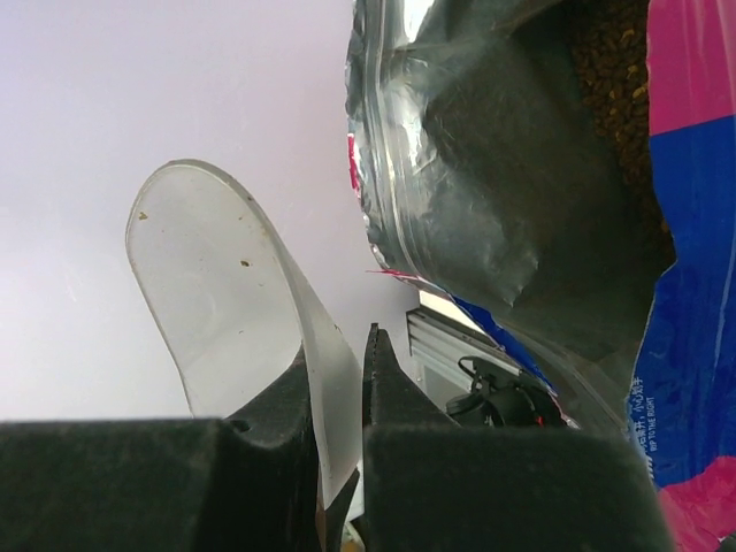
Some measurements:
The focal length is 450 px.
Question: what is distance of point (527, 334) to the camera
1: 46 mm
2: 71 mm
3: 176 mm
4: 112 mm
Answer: 3

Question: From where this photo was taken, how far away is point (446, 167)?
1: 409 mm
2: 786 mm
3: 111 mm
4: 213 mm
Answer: 4

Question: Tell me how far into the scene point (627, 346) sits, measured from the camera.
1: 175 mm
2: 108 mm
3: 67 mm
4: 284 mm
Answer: 1

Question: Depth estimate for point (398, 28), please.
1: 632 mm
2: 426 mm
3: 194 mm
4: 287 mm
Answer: 3

